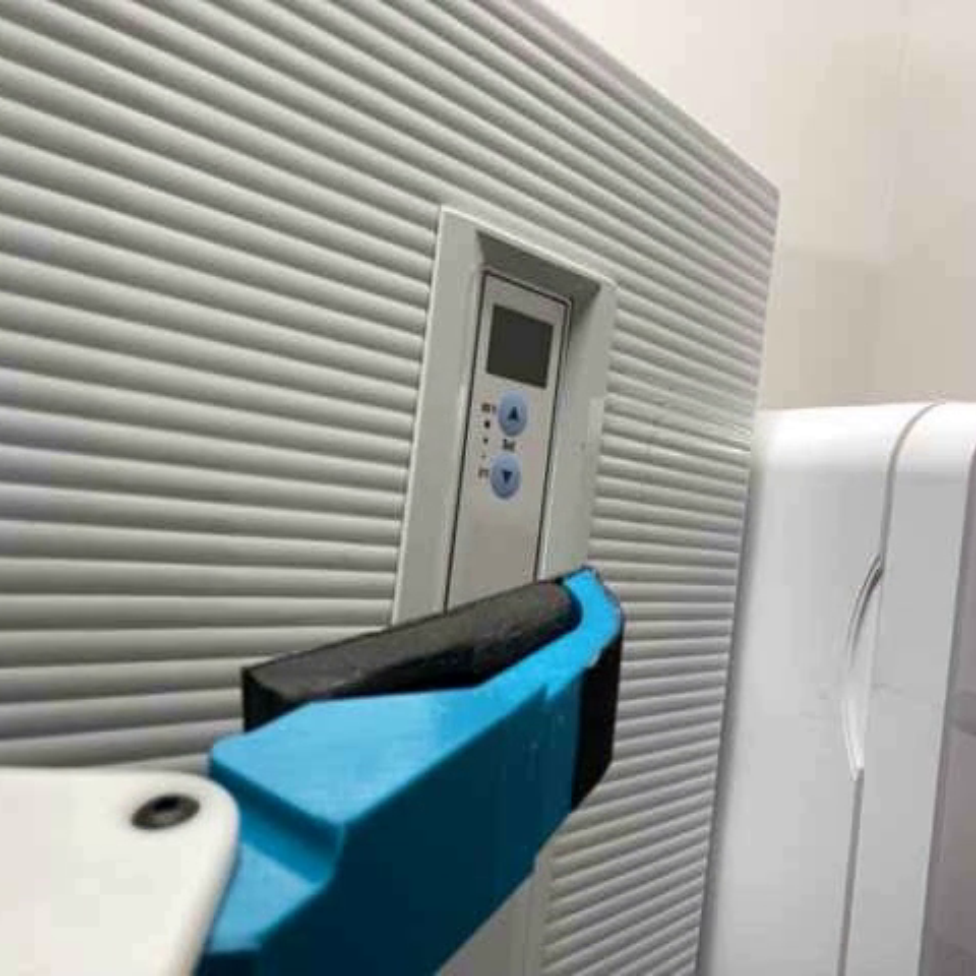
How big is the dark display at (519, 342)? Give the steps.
True span ~ 1.9 cm
Endpoints: (516, 378), (523, 313)
Span in pixels = sqrt((523 - 516)**2 + (378 - 313)**2) = 65 px
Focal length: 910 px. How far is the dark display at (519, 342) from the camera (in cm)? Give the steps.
Distance from the camera = focal length * true span / span in pixels = 910 * 1.9 / 65 = 26.6 cm
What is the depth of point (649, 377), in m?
0.302
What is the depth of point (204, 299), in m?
0.193
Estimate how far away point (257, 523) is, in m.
0.206
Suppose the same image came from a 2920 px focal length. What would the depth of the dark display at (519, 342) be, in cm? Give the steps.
Distance from the camera = focal length * true span / span in pixels = 2920 * 1.9 / 65 = 85.4 cm
